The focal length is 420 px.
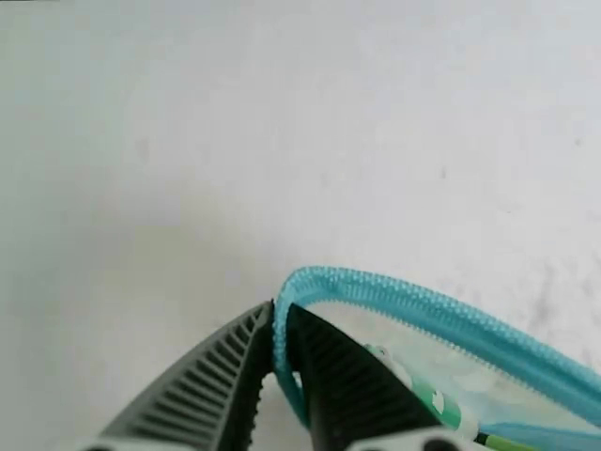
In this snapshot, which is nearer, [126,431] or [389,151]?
[126,431]

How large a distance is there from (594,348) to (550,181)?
110 millimetres

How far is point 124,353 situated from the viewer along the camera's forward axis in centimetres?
29.1

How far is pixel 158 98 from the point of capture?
1.033 feet

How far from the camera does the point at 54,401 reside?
0.291 metres

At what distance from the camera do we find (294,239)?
0.961ft

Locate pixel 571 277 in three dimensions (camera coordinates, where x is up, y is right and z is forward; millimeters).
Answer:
(-32, 175, 275)

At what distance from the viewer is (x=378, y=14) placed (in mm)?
309

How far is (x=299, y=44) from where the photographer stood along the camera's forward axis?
312 millimetres

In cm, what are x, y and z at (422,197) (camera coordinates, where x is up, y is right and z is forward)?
(2.1, 8.3, 29.0)

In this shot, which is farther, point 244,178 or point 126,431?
point 244,178

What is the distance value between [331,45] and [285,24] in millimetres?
39

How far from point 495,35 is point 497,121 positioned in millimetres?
63

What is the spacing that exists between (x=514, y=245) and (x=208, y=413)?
25.5 centimetres

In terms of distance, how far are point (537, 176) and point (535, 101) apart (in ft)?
0.173

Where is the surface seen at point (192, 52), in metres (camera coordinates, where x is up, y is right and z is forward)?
(0.131, -0.080, 0.318)

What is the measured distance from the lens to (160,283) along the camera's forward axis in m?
0.296

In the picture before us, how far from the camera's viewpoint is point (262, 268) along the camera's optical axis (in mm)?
292

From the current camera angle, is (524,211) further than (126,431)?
Yes

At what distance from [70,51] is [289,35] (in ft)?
0.553

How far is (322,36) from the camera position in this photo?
12.25 inches
